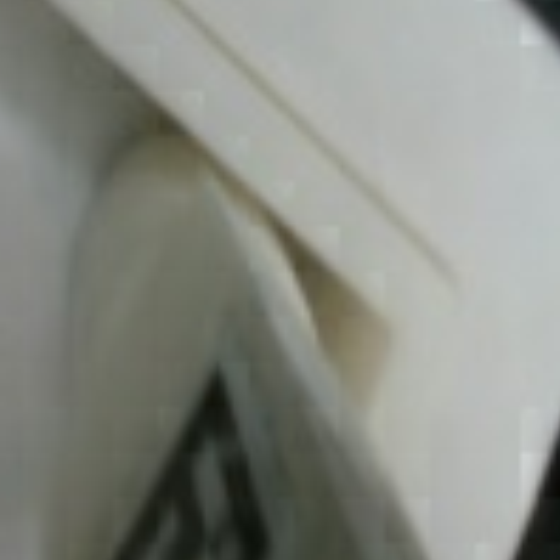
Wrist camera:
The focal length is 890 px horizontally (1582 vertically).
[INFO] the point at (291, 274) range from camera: 11.9 cm.
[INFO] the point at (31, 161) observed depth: 13.0 cm.
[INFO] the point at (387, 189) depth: 11.6 cm.
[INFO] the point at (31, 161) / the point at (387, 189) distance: 5.3 cm.
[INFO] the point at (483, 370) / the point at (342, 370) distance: 1.9 cm.
